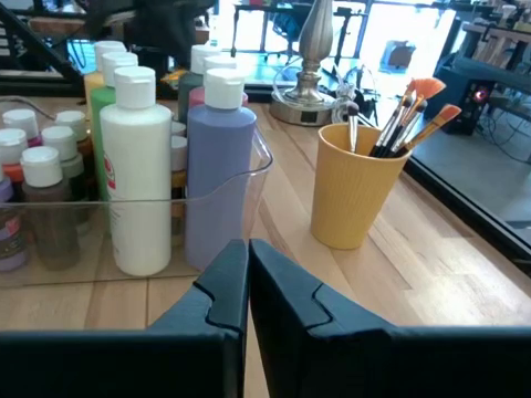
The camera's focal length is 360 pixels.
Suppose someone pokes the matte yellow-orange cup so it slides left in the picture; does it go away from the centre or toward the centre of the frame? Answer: toward the centre
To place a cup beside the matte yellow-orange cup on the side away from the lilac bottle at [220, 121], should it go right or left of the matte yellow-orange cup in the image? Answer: right
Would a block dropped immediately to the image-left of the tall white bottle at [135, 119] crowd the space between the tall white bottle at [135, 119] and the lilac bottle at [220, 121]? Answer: no
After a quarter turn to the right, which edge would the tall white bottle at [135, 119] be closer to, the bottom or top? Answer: top
